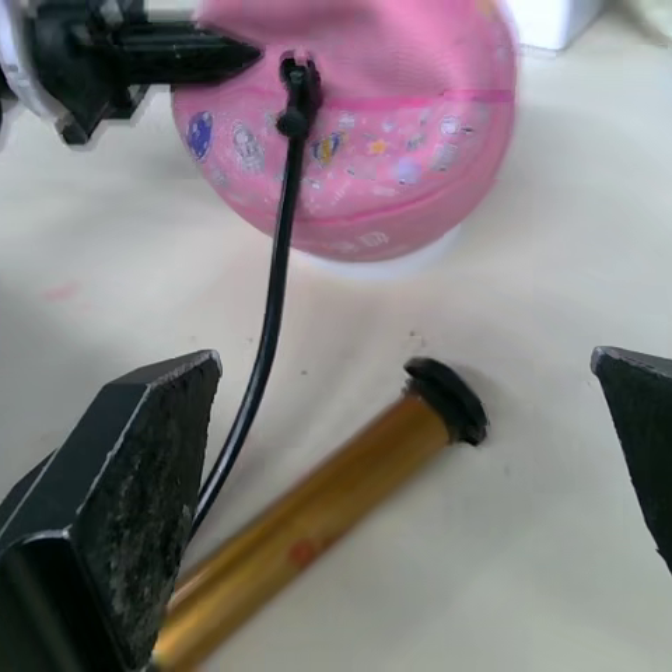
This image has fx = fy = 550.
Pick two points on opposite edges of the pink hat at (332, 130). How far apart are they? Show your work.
Physical span: about 16.5 cm
Endpoints: (179, 130), (511, 130)
Span in pixels = 511 - 179 = 332 px
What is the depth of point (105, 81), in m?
0.271
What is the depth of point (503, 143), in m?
0.251
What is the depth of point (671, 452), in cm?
7.9
